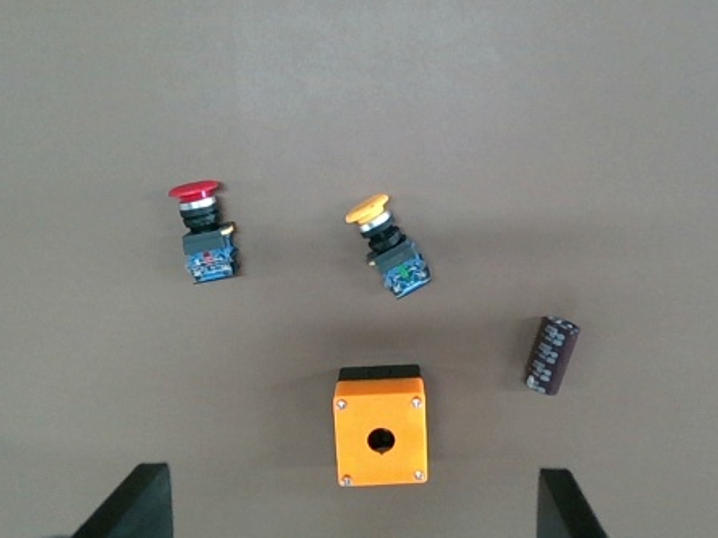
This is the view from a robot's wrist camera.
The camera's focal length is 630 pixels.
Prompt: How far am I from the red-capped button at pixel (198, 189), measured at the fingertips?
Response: The red-capped button at pixel (198, 189) is 37.1 cm away.

